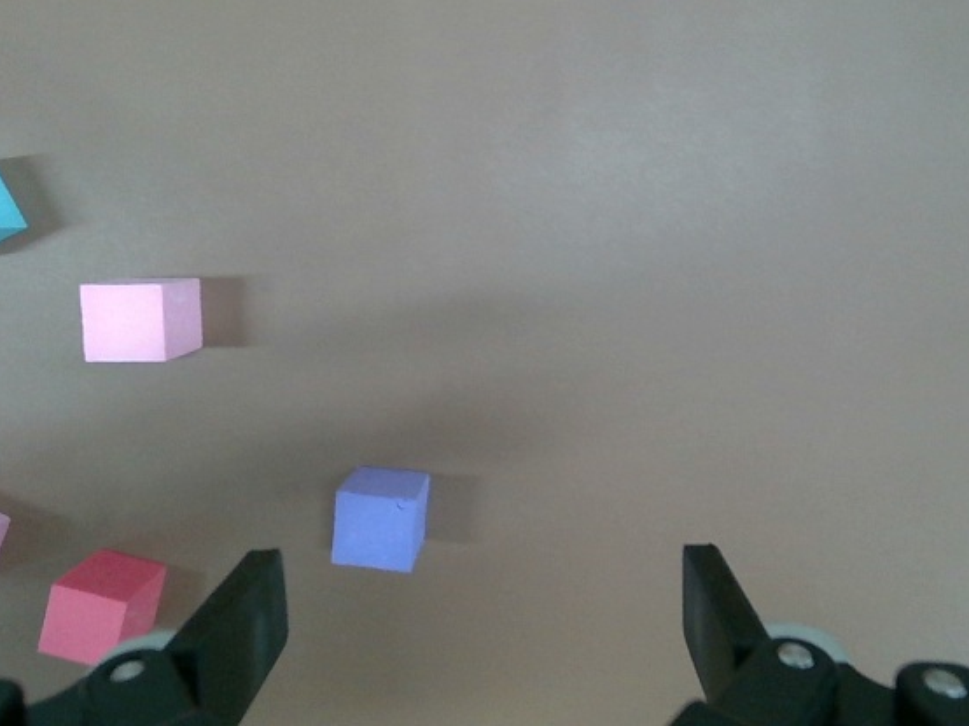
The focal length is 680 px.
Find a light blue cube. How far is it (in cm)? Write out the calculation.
Pixel: (380, 502)
Edges: (374, 567), (385, 469)
Size in pixels = sqrt((385 - 374)^2 + (567 - 469)^2) = 99 px
Actual size: about 7.6 cm
Depth = focal length * actual size / size in pixels = 680 * 7.6 / 99 = 52.2 cm
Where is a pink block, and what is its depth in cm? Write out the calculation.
Pixel: (104, 602)
Edges: (49, 595), (155, 620)
Size in pixels = sqrt((155 - 49)^2 + (620 - 595)^2) = 109 px
Actual size: about 8.6 cm
Depth = focal length * actual size / size in pixels = 680 * 8.6 / 109 = 53.7 cm
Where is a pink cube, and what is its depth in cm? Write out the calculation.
Pixel: (135, 319)
Edges: (141, 280), (141, 361)
Size in pixels = 361 - 280 = 81 px
Actual size: about 6.0 cm
Depth = focal length * actual size / size in pixels = 680 * 6.0 / 81 = 50.4 cm
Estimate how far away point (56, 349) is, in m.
0.57
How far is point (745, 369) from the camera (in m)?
0.56
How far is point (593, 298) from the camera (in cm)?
55.3
